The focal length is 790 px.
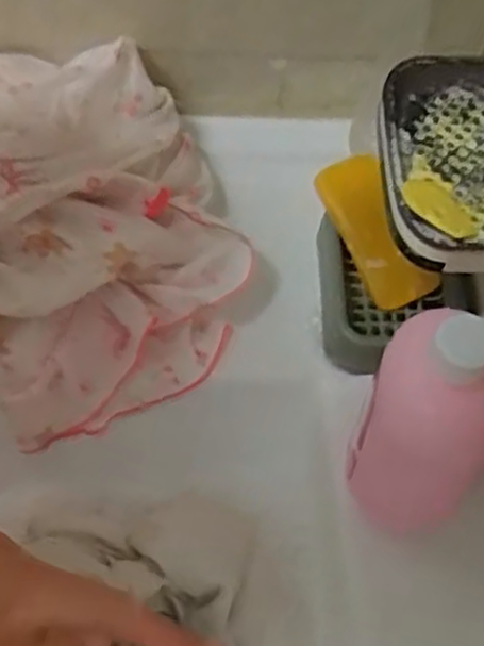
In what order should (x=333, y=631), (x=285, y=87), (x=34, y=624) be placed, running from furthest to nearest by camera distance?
1. (x=285, y=87)
2. (x=333, y=631)
3. (x=34, y=624)

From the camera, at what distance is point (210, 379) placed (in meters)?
0.517

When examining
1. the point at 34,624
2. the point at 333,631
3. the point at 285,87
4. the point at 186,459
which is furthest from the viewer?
the point at 285,87

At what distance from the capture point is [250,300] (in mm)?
536

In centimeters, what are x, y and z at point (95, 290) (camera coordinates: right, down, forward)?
(-8.9, -1.8, 47.6)

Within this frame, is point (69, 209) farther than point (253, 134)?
No

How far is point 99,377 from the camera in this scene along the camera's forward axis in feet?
1.597

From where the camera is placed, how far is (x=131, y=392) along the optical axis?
1.660 ft

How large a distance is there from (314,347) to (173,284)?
0.333 feet

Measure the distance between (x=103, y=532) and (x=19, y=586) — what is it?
0.406 ft

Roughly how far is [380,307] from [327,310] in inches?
1.36

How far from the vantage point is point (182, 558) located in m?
0.505

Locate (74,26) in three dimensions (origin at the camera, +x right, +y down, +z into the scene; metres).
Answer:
(-0.105, -0.180, 0.518)

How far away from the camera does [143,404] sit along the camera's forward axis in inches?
20.08

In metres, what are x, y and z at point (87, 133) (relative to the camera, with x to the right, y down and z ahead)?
(-0.095, -0.113, 0.502)

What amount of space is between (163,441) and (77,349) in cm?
8.9

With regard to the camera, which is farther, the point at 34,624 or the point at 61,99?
the point at 61,99

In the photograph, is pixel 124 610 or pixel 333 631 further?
pixel 333 631

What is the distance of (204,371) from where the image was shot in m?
0.509

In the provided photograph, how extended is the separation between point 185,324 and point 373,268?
125 millimetres

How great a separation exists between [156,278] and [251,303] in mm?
74

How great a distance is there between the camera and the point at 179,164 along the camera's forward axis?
526 mm

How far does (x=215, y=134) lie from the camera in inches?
23.04
